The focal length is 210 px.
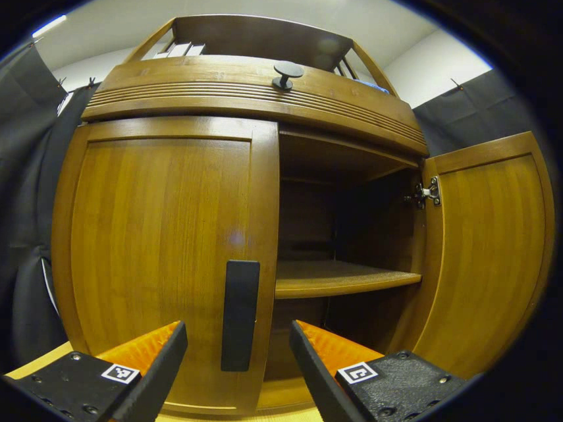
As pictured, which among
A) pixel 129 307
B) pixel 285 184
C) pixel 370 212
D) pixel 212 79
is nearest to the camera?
pixel 129 307

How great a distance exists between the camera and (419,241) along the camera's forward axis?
320mm

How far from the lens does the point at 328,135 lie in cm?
27.8

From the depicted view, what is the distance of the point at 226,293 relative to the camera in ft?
0.560

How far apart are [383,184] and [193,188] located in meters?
0.398

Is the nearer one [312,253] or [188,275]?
[188,275]

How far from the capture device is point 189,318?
185 mm

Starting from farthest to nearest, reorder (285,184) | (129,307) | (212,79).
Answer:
(285,184) > (212,79) > (129,307)

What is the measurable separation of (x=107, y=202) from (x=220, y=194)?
132mm

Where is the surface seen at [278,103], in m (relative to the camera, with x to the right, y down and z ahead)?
(0.003, -0.161, 0.245)

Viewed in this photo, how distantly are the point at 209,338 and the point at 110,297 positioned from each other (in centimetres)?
12.7

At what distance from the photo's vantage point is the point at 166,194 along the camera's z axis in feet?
0.649

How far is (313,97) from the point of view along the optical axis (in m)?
0.267

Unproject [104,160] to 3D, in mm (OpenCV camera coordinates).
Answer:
(-202, -74, 176)

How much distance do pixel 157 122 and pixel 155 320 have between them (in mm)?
266

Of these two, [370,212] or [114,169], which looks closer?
[114,169]

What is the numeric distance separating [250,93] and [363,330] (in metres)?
0.582

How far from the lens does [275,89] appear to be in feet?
0.822

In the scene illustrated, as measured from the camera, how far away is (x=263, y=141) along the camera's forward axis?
23.8cm

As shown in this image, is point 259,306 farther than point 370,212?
No

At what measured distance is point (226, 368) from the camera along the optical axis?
0.520 feet

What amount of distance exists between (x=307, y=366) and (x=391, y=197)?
0.408m

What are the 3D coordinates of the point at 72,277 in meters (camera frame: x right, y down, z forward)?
(-0.240, 0.087, 0.141)
